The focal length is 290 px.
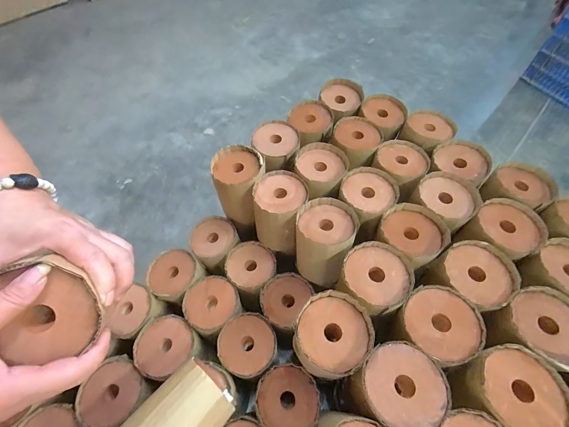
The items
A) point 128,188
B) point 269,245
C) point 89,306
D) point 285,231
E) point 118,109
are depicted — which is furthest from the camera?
point 118,109

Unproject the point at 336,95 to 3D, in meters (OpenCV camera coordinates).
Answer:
(0.100, -0.230, 0.564)

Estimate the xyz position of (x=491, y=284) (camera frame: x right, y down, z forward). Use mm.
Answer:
(256, 87, 366)

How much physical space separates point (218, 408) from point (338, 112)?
0.486 metres

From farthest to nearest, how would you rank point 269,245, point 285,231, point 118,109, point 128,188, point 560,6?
1. point 560,6
2. point 118,109
3. point 128,188
4. point 269,245
5. point 285,231

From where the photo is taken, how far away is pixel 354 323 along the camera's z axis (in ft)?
1.126

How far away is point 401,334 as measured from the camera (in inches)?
13.24

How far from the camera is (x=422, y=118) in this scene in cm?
51.8

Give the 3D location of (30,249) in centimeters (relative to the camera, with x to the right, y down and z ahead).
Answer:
(-19.7, 2.8, 22.2)

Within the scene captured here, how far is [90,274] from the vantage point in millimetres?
219

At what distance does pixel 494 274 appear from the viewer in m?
0.372

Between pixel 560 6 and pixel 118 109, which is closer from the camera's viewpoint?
pixel 118 109

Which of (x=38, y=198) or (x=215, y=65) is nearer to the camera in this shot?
(x=38, y=198)

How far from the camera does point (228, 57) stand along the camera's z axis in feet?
4.921

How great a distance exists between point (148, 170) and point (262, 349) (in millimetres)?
850

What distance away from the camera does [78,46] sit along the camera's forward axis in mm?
1574

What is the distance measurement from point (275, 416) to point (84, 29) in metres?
2.209

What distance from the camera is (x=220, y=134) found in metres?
1.138

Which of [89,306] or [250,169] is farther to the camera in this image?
[250,169]

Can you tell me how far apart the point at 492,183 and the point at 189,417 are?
514 millimetres

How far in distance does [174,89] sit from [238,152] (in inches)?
47.38

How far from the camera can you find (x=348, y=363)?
321mm

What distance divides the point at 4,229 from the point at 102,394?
0.297 meters
